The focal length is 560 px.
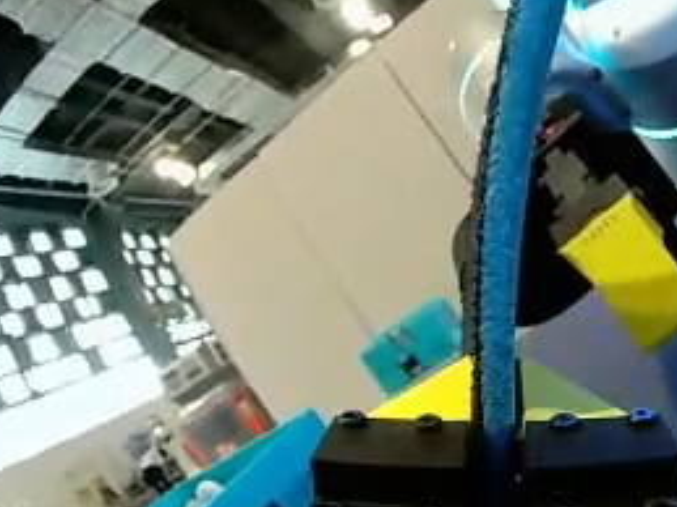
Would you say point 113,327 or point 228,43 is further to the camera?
point 113,327

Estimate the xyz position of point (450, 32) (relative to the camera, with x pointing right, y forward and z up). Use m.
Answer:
(0.432, 2.070, 0.889)

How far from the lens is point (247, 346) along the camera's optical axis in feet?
9.295

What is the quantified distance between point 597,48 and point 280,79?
7.046m

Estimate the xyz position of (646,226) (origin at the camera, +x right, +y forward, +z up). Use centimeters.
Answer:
(8.3, 13.4, 0.5)

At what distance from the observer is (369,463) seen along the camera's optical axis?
0.082 m

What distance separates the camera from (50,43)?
5.051 m

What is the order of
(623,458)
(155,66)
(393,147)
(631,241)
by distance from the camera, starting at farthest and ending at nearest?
1. (155,66)
2. (393,147)
3. (631,241)
4. (623,458)

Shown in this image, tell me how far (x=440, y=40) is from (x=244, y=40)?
505.8 cm

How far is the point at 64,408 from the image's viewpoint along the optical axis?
6.410m

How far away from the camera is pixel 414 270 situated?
2.334 metres

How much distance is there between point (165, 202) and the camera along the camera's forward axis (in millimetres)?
7799

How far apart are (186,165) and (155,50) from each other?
2108 mm

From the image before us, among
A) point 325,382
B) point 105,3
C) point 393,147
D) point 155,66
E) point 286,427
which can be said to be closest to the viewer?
point 286,427

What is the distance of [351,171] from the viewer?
93.86 inches

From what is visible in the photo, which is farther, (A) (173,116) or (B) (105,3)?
(A) (173,116)

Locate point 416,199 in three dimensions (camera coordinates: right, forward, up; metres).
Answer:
(0.325, 2.270, 0.222)

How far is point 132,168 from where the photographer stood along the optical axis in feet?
24.939

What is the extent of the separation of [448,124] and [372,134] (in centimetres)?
34.0

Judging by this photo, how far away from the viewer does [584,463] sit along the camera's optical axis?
7.2 cm

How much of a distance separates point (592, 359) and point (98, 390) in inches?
294.92

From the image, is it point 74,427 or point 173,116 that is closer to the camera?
point 74,427

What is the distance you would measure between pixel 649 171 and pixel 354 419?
0.646 feet
